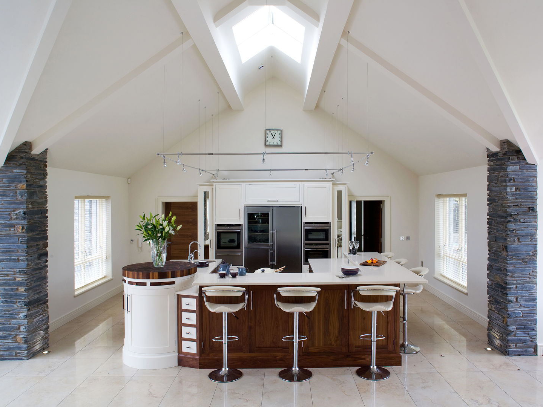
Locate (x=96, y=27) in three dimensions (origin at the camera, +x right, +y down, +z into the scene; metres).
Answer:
(-1.67, -1.68, 3.54)

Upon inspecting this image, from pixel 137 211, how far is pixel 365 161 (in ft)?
16.5

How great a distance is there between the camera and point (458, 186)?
634 cm

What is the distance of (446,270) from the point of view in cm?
712

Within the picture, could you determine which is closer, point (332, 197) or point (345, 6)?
point (345, 6)

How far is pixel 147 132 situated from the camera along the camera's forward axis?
21.4ft

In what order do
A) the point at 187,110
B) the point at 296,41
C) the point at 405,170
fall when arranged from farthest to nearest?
1. the point at 405,170
2. the point at 187,110
3. the point at 296,41

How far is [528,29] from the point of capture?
297 cm

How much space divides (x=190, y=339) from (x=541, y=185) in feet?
14.9

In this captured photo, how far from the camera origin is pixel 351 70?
530cm

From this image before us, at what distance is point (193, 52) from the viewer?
5.04 metres

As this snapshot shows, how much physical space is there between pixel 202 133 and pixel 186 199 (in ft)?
4.76

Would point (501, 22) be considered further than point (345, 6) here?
No

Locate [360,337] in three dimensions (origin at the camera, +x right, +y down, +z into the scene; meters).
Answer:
(1.00, 1.50, 4.21)

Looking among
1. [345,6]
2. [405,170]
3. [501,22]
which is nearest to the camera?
[501,22]

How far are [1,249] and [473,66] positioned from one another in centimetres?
547

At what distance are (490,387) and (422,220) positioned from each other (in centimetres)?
451

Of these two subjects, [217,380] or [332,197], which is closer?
[217,380]

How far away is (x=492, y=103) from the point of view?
389 centimetres

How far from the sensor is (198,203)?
7.43 meters

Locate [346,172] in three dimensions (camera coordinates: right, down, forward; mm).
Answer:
(1600, -666, 7991)

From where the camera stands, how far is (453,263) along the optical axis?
22.4ft

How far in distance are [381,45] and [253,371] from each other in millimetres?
3940
